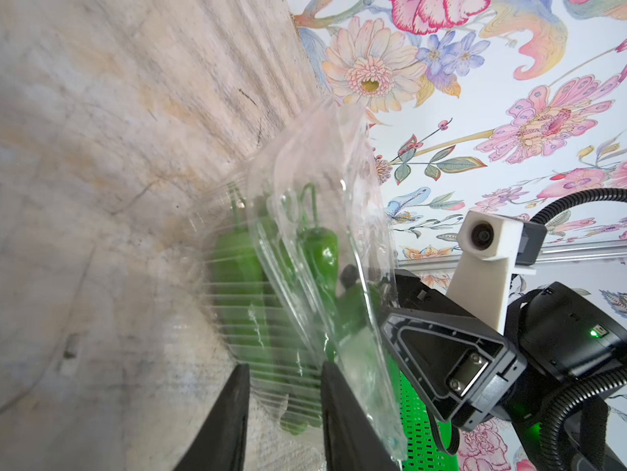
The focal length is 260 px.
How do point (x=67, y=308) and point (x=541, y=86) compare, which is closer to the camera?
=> point (x=67, y=308)
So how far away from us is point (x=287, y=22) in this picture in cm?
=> 27.0cm
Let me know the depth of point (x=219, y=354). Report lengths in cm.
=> 12.3cm
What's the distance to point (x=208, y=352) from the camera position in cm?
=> 11.7cm
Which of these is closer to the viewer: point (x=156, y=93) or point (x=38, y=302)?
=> point (x=38, y=302)
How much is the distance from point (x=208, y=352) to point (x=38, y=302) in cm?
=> 6.8cm
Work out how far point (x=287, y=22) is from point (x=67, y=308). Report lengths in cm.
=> 30.7cm
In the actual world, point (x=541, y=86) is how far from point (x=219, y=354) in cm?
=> 48.0cm
